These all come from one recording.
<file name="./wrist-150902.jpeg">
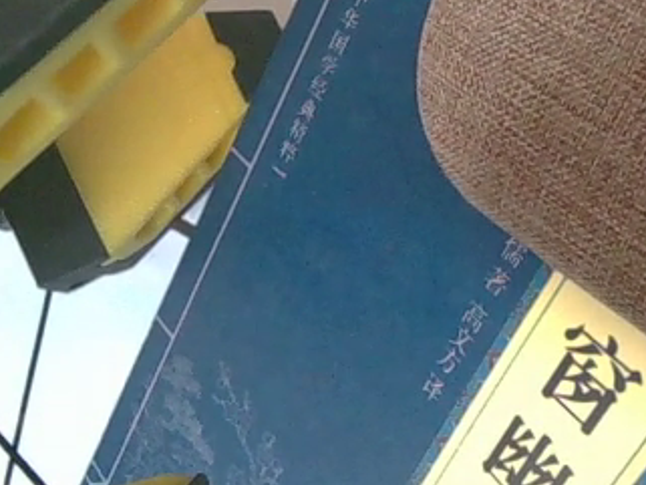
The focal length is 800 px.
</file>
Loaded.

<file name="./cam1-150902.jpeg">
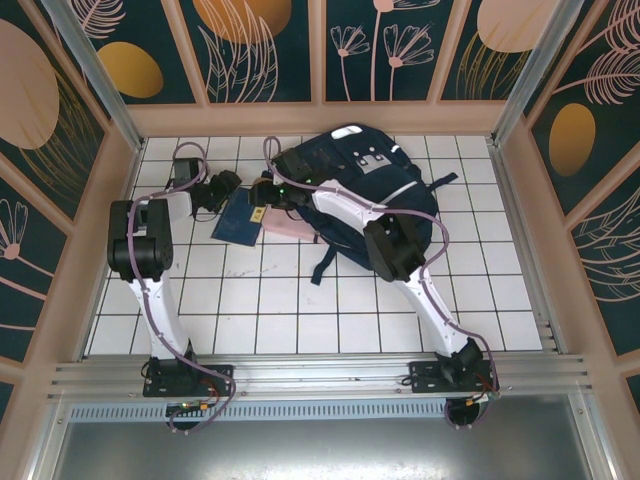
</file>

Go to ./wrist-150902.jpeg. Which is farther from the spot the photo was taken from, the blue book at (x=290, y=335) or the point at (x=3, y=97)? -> The blue book at (x=290, y=335).
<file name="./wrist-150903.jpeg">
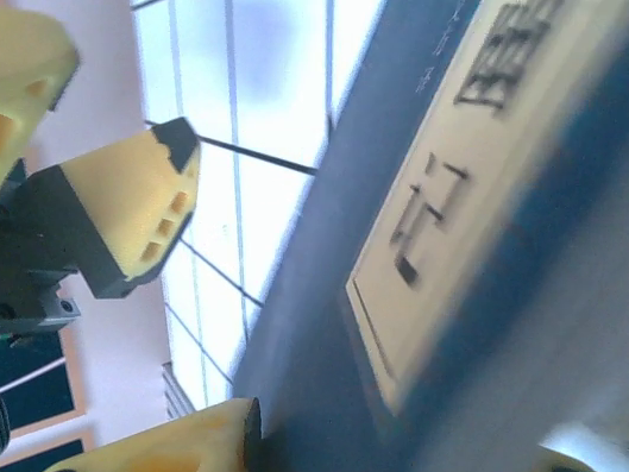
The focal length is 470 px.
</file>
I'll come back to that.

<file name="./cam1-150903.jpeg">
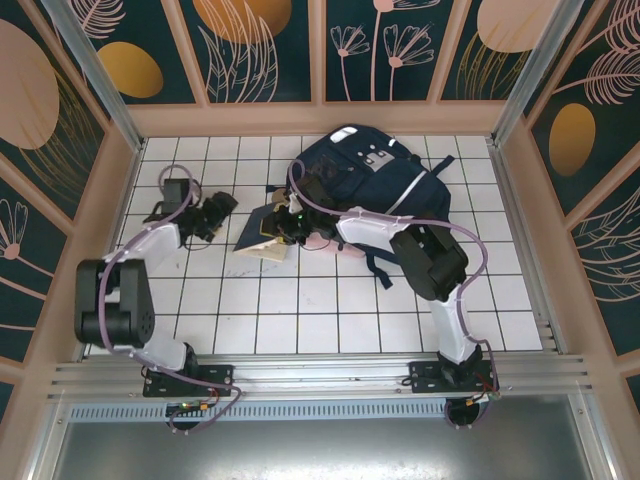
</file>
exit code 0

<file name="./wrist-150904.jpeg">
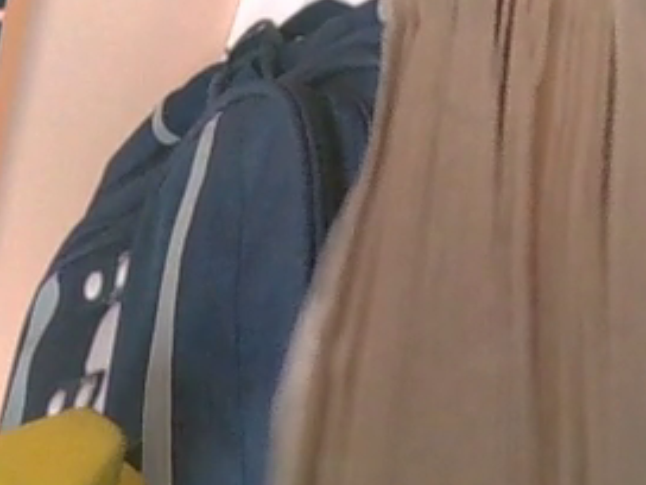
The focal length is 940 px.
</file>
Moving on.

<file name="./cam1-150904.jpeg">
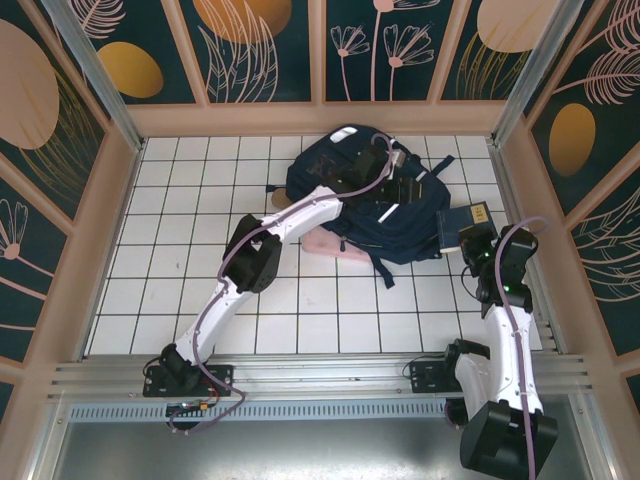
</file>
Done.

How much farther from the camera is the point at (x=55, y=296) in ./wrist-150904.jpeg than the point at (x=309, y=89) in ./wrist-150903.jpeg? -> 27.9 centimeters.
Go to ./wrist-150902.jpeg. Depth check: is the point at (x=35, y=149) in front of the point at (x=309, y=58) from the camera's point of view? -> Yes.
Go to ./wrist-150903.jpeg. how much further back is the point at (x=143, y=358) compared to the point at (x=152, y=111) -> About 13.3 centimeters.
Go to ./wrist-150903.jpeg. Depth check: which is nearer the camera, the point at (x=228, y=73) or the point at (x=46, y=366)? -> The point at (x=228, y=73).
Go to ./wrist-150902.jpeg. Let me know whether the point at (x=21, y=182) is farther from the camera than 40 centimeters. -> No.
